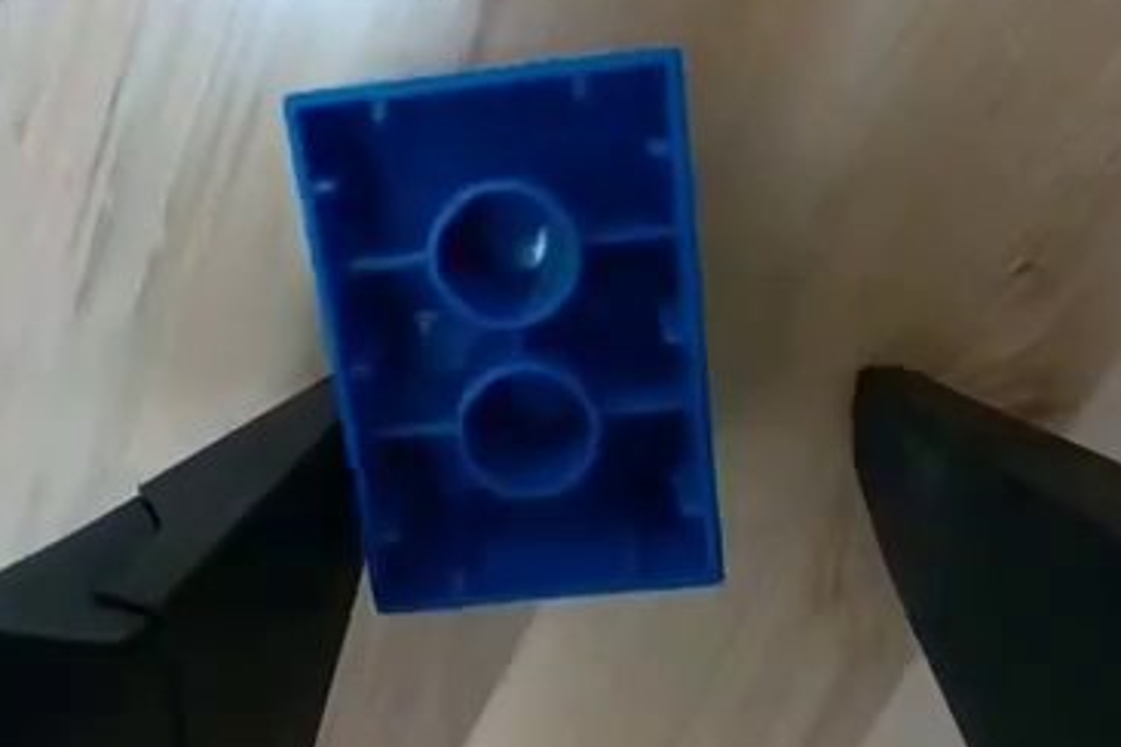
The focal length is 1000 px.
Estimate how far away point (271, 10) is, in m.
0.10
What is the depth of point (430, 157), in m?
0.09
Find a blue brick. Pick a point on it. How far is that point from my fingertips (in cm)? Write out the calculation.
Where the fingertips would meet: pixel (612, 418), depth: about 11.0 cm
Blue brick: pixel (494, 185), depth: about 8.0 cm
Forward = object depth - fingertip depth = 8.0 - 11.0 = -3.0 cm
Right of the fingertips: about -1.2 cm
Down from the fingertips: about -2.4 cm
Total distance = sqrt(forward^2 + right^2 + down^2) = sqrt((-3.0)^2 + (-1.2)^2 + (-2.4)^2) = 4.0 cm
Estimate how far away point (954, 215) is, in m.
0.10
